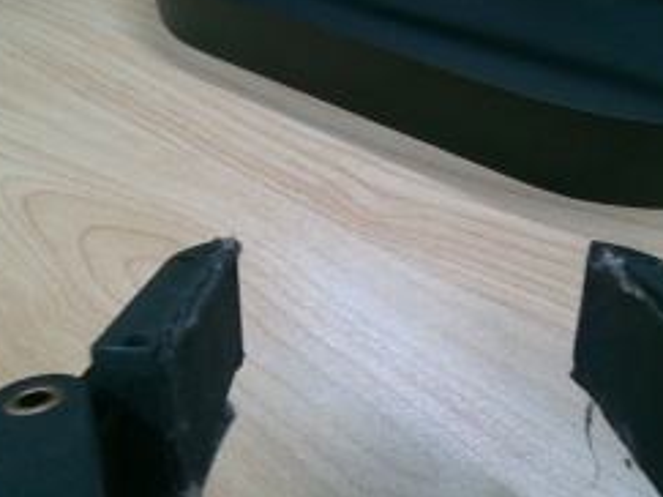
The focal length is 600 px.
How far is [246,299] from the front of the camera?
160 mm

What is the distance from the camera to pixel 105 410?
0.069 meters

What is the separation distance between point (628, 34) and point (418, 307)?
0.533 ft

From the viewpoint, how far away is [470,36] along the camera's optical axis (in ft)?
0.792

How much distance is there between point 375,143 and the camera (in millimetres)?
201

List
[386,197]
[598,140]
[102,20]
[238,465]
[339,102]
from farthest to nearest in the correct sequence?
[102,20]
[339,102]
[386,197]
[598,140]
[238,465]

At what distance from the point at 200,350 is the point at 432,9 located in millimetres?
224

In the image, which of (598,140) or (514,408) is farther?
(598,140)

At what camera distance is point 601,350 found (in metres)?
0.091

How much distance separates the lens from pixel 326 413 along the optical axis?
13.5 centimetres

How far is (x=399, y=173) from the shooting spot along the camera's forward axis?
190mm

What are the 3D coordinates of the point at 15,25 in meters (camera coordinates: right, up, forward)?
(-0.146, 0.103, 0.282)

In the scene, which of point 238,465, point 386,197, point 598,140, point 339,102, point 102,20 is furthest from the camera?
point 102,20

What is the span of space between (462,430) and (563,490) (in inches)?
0.93

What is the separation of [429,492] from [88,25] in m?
0.254

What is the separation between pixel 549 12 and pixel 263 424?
0.212 meters

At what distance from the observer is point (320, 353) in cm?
14.6

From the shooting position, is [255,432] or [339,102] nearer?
[255,432]

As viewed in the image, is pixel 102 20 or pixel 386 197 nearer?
pixel 386 197

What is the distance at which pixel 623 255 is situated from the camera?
90mm

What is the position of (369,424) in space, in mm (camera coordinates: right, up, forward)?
(9, -40, 132)

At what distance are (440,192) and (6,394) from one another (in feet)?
0.456

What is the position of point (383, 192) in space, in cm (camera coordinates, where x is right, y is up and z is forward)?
(1.6, 1.7, 18.4)
